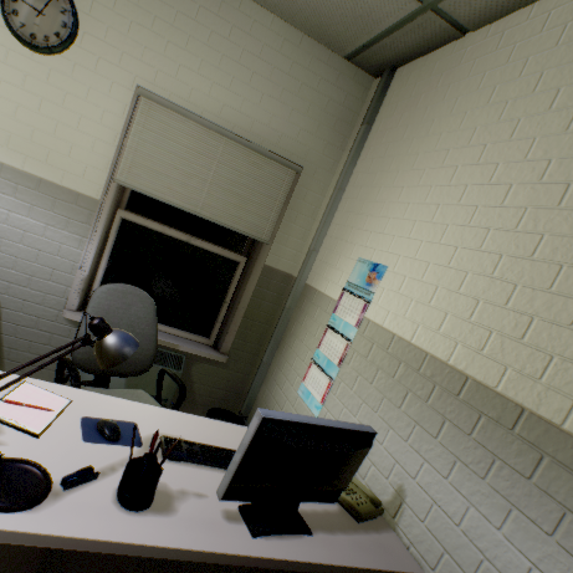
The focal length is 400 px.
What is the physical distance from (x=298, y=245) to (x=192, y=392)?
1.60m

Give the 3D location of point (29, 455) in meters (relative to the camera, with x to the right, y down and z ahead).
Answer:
(-0.83, 0.54, 1.18)

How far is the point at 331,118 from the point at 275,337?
5.96ft

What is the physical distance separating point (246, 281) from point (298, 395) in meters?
1.12

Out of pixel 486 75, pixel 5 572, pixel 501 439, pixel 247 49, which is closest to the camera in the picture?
pixel 5 572

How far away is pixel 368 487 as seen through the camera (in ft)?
6.16

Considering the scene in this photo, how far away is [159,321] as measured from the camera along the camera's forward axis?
10.9ft

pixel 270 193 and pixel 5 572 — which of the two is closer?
pixel 5 572

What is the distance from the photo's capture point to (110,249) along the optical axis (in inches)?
120

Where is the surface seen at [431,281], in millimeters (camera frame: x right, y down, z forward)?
(695, -16, 2006)

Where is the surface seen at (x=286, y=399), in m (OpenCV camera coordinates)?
(-0.01, 0.83, 2.85)

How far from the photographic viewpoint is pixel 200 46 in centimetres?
289

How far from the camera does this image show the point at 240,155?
10.1 feet

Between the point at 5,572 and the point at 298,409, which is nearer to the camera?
the point at 5,572

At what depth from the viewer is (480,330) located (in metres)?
1.67

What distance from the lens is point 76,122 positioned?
8.90ft

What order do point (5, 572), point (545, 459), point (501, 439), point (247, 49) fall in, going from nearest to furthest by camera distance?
point (5, 572), point (545, 459), point (501, 439), point (247, 49)

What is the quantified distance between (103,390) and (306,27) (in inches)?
113

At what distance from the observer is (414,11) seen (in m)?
2.46

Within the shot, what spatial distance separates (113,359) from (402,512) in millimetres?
1343

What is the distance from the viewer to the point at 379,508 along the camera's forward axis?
5.51ft

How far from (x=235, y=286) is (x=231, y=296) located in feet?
0.31

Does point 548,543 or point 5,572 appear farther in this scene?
point 548,543
